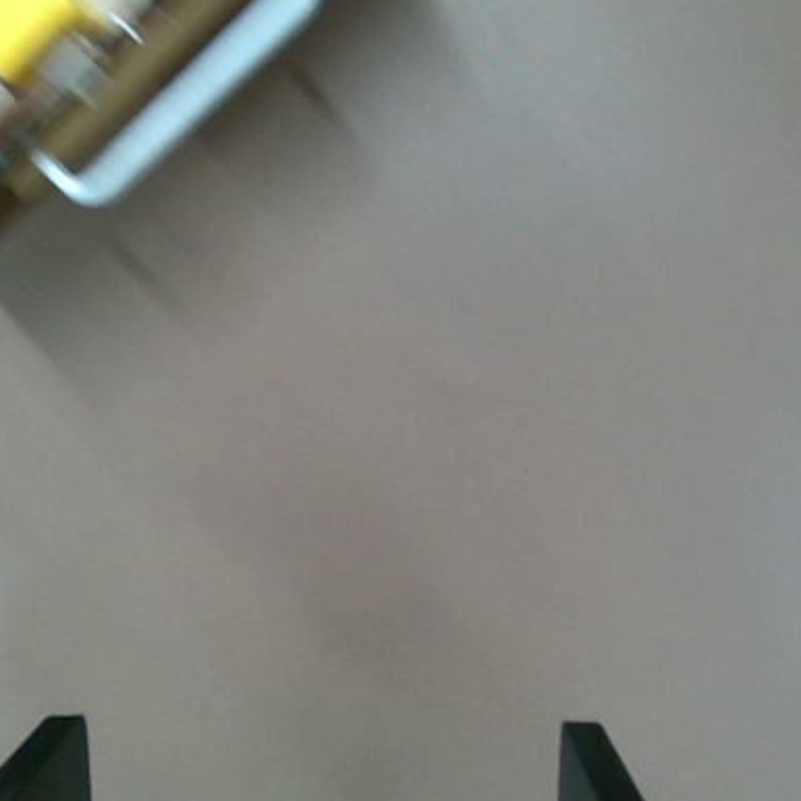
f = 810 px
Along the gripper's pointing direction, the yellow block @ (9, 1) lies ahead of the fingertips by 9.2 inches.
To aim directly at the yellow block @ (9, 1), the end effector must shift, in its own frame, up.
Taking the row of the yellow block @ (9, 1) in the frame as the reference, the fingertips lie below it.
